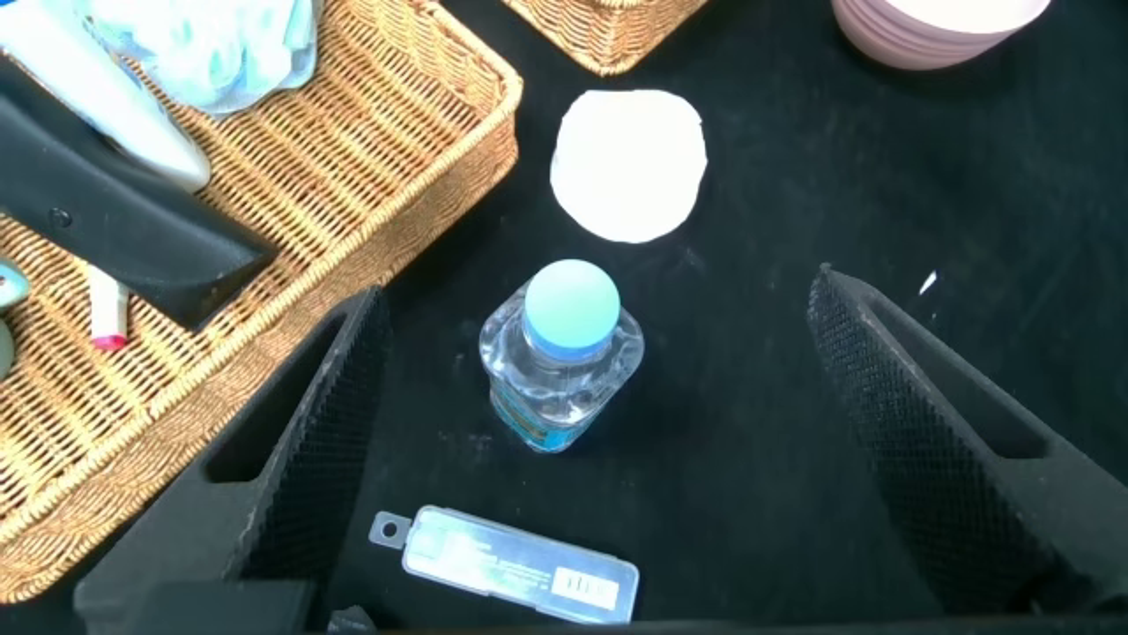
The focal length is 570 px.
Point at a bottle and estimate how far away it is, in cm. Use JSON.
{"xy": [561, 346], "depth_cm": 18.3}
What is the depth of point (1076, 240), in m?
0.41
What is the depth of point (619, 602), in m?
0.29
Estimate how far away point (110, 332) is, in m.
0.32
